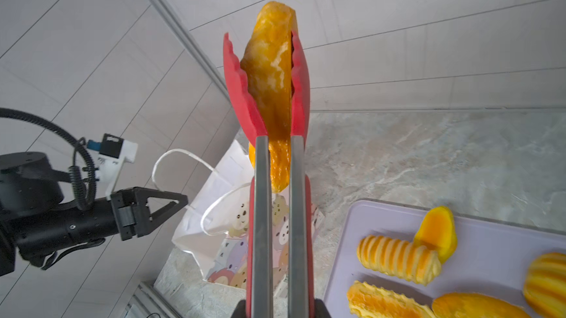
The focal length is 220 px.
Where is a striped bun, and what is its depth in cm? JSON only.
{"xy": [394, 257], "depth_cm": 39.4}
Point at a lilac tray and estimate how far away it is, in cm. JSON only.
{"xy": [496, 251], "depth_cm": 38.0}
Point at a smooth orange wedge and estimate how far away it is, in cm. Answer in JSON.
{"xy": [435, 235], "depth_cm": 39.7}
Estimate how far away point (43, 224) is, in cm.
29.1
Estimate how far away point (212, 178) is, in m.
0.423
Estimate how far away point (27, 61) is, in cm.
49.4
